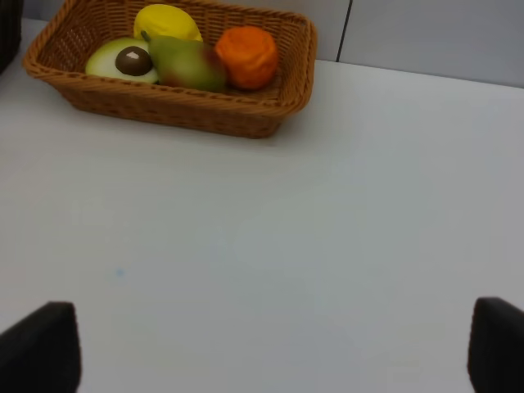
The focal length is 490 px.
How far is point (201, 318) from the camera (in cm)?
40.1
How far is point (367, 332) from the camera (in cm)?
40.6
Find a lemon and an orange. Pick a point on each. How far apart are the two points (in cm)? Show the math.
Lemon: at (159, 20), depth ≈ 56.0 cm
Orange: at (246, 49), depth ≈ 55.0 cm
Difference in the image plane ≈ 10.5 cm
Depth difference = 56.0 - 55.0 = 1.0 cm
Distance = √(difference in the image plane² + depth difference²) = √(10.5² + 1.0²) = 10.5 cm
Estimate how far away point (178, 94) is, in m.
0.48
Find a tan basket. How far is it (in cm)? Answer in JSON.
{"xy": [84, 24], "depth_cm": 59.8}
